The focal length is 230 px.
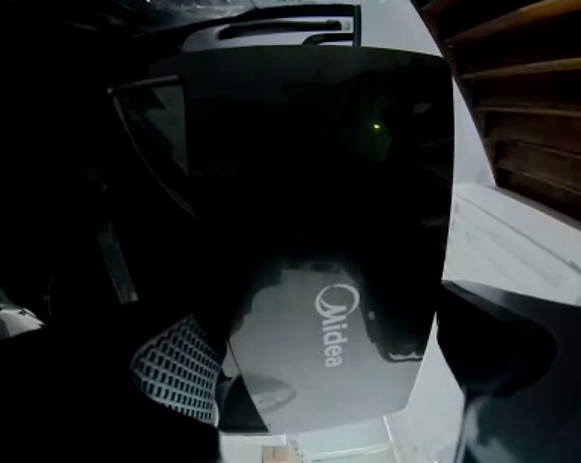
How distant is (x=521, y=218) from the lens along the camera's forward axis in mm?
1177

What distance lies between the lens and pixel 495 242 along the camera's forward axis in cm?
172.3

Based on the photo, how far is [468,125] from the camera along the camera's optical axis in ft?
4.24

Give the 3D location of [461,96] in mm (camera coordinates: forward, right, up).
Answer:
(1178, 1258, 958)

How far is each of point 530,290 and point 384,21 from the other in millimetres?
2493

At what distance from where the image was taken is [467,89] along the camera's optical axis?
1126mm

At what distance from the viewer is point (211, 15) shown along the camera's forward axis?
42.9 cm

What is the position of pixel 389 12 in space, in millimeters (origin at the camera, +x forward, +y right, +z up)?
(970, 616, 1452)

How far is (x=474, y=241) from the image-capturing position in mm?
2040

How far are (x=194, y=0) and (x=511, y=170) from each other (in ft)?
6.96

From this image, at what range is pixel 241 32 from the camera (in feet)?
2.35

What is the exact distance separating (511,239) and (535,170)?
0.80 m

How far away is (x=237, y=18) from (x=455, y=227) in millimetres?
2975

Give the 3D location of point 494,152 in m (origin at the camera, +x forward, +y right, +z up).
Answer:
(1.334, 1.679, 0.576)

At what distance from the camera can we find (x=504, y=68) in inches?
26.86

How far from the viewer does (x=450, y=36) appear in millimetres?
874
